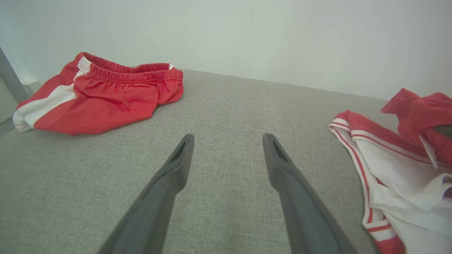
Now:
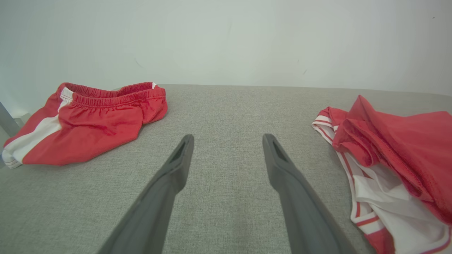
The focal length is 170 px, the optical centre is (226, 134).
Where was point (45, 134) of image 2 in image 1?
[59, 102]
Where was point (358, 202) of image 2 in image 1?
[371, 208]
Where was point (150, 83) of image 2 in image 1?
[167, 64]
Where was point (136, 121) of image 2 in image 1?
[151, 100]
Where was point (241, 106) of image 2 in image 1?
[257, 99]
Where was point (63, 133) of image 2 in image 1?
[77, 102]
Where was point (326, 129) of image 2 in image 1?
[342, 133]
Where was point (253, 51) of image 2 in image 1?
[272, 46]
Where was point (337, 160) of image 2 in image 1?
[351, 164]
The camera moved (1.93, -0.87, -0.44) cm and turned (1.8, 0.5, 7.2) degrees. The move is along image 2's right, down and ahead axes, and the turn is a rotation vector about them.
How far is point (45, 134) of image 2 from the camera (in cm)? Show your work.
Same point in image 1: (59, 102)
Lens distortion: too large to triangulate
Depth ≈ 22.4 cm
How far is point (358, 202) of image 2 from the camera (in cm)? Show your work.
Same point in image 1: (371, 208)
Lens distortion: too large to triangulate
Depth ≈ 17.9 cm
